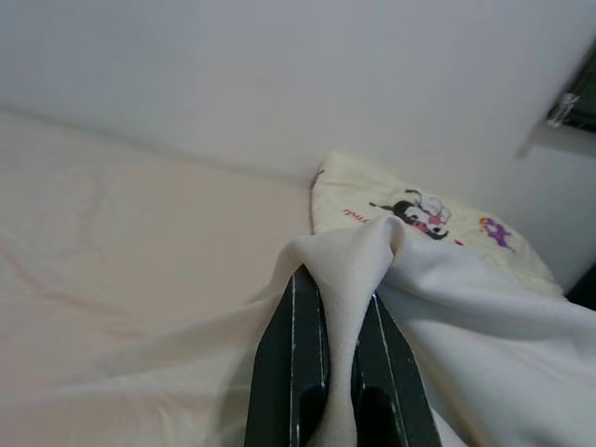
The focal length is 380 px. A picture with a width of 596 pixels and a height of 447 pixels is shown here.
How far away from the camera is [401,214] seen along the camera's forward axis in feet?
3.063

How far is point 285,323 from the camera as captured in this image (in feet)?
0.255

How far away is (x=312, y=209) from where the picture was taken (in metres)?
0.848

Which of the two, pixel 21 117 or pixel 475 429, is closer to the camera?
pixel 475 429

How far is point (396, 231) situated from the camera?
0.103 m

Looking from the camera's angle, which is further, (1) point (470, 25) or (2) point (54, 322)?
(1) point (470, 25)

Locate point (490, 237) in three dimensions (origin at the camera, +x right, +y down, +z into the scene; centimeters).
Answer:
(48.7, 4.4, 98.9)

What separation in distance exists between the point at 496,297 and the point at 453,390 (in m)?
0.028

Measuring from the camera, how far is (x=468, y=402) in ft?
0.307

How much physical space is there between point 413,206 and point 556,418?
3.006 feet

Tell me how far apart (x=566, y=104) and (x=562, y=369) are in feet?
3.557

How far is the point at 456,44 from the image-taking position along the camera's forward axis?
874 mm

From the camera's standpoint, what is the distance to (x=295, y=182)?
0.975 meters

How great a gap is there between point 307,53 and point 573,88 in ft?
2.176

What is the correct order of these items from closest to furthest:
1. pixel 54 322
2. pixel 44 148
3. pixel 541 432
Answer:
1. pixel 541 432
2. pixel 54 322
3. pixel 44 148

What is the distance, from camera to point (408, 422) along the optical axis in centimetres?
6.2

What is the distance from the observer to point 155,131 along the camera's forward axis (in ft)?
2.942

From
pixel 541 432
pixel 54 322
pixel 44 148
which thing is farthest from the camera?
pixel 44 148

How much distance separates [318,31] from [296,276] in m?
0.857

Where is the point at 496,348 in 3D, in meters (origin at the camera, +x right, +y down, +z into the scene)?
(0.053, 0.035, 0.103)

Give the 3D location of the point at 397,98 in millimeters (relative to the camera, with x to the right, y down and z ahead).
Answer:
(229, -293, 922)

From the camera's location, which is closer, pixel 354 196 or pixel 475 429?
pixel 475 429

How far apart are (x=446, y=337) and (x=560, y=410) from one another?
29 mm
